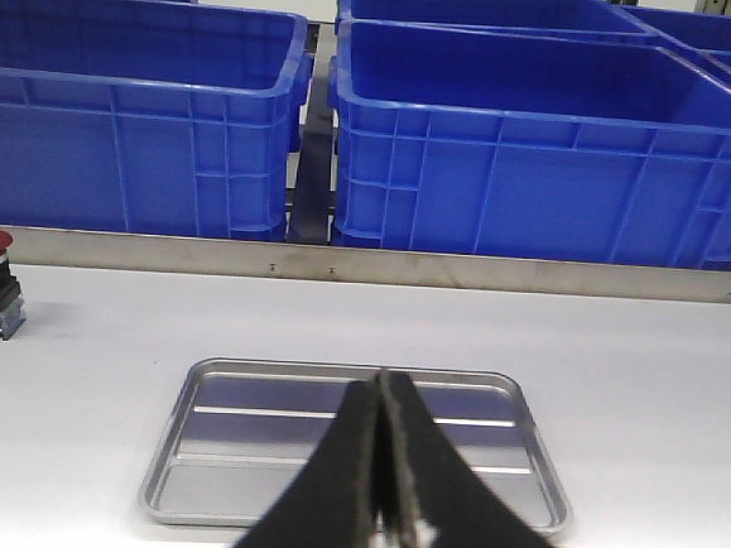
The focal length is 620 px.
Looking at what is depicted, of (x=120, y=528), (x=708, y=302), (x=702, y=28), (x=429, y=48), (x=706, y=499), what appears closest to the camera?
(x=120, y=528)

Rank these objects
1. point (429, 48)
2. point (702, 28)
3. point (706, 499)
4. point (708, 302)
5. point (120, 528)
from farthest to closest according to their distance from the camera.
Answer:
point (702, 28) > point (429, 48) > point (708, 302) > point (706, 499) > point (120, 528)

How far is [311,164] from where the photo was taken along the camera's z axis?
744 millimetres

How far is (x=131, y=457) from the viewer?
377 mm

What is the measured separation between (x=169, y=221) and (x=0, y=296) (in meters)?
0.164

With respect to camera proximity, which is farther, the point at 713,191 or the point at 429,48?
the point at 429,48

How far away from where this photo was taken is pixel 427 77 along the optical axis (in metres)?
0.810

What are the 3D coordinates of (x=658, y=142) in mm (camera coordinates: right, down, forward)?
(253, -114, 537)

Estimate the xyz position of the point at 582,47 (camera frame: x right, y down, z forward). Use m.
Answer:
(0.279, -0.291, 0.793)

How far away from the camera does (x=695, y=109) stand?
0.704 meters

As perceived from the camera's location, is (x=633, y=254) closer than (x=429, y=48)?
Yes

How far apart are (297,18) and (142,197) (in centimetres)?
34.0

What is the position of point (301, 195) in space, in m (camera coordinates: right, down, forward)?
(-0.070, -0.086, 0.675)

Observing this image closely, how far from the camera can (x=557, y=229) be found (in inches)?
23.44

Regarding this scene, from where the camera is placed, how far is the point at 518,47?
791mm

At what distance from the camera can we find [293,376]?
0.456 meters

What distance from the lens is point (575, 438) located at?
427 mm

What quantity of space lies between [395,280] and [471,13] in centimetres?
66.8

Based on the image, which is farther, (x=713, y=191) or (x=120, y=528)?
(x=713, y=191)

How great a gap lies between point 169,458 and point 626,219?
44.7 centimetres

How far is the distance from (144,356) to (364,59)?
49.9 centimetres

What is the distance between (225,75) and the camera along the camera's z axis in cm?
80.2

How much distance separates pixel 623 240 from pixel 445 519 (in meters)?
0.586
